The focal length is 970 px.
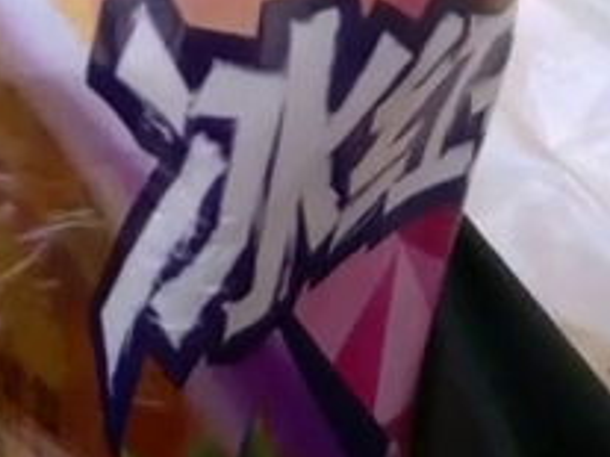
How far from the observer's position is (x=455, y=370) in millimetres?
94

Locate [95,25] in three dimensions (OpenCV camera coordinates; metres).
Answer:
(-0.014, -0.013, 0.062)

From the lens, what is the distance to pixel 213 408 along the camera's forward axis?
0.080 meters

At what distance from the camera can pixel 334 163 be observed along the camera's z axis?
0.072m

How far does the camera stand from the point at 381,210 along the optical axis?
0.077 meters

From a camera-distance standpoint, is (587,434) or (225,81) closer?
(225,81)

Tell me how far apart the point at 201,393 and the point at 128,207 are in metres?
0.019

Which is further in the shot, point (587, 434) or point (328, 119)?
point (587, 434)

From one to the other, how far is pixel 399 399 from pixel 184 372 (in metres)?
0.024

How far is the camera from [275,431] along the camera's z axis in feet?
0.275

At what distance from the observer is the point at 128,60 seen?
63mm

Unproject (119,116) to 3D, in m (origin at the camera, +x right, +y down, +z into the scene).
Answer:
(-0.013, -0.008, 0.065)

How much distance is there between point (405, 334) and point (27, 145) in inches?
1.50

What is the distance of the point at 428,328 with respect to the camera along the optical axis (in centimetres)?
9.3

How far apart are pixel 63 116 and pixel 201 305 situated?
0.019 m

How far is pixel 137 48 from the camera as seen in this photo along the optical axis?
63 mm

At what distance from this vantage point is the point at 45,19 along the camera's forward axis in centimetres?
6.2

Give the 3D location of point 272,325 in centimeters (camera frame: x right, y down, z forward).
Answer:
(-0.3, 0.8, 7.8)
